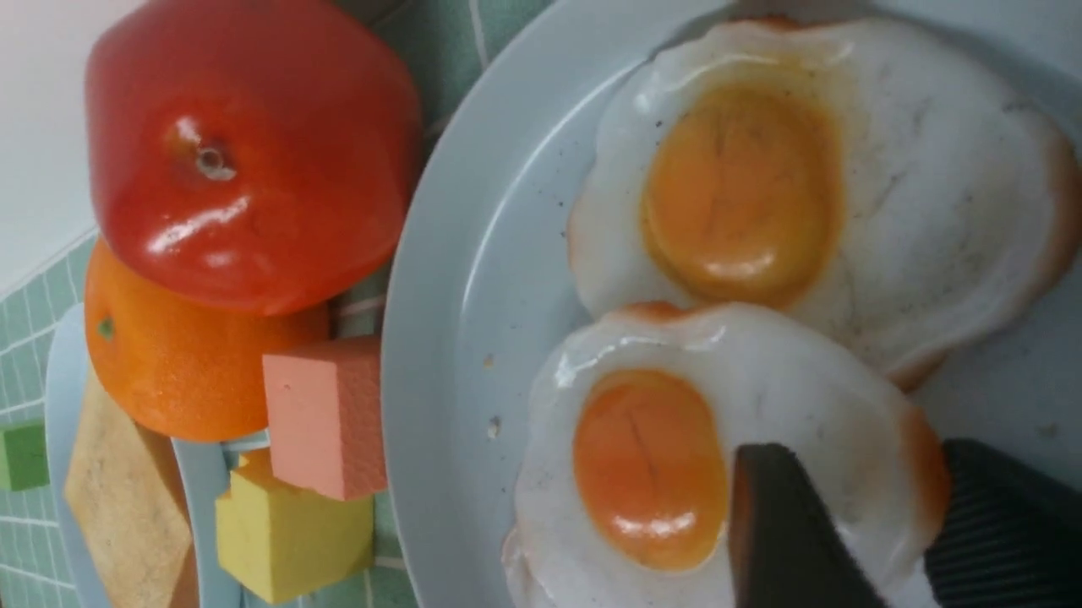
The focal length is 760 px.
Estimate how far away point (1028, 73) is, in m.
0.117
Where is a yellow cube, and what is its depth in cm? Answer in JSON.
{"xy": [294, 534], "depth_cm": 24.6}
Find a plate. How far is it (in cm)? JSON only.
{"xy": [483, 302], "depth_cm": 20.7}
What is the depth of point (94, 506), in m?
0.411
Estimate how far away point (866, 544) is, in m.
0.119
